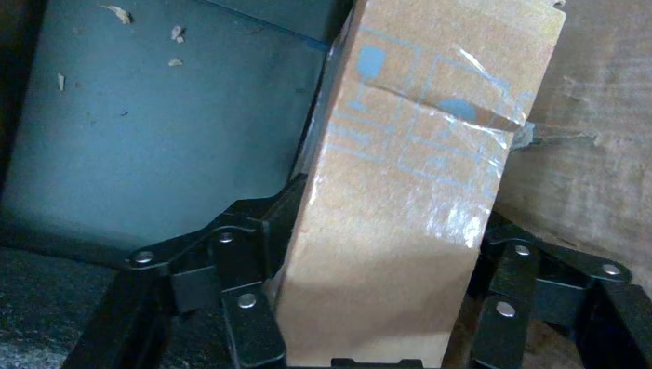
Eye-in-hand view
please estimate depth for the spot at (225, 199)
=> Depth: 25.5 centimetres.
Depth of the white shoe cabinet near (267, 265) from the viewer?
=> I'd need a view that shows the white shoe cabinet, and this one doesn't.
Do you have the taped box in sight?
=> yes
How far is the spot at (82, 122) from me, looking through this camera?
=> About 23.5 centimetres.
